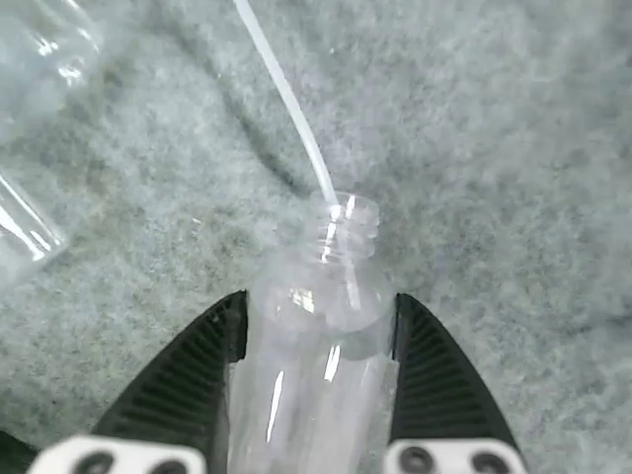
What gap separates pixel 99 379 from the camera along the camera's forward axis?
174 mm

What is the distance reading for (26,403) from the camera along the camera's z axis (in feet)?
0.585

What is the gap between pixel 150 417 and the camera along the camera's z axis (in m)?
0.084

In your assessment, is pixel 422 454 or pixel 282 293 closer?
pixel 422 454

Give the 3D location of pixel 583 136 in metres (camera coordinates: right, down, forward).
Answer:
(0.080, -0.032, 0.140)

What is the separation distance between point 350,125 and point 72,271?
0.108 m

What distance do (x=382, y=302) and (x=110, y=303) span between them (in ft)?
0.322

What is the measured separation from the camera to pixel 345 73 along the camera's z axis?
0.132 m

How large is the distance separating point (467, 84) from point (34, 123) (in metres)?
0.132

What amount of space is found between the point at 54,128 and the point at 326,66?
8.5 centimetres

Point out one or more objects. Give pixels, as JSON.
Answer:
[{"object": "open-necked bottle", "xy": [321, 384]}]

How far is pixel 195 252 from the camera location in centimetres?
15.4

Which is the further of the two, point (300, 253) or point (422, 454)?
point (300, 253)

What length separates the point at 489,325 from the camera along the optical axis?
0.166 m

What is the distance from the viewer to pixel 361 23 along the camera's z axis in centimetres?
12.7

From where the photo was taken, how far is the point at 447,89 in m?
0.134

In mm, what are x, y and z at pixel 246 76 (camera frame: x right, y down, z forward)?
(-23, -48, 132)

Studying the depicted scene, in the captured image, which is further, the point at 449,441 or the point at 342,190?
the point at 342,190
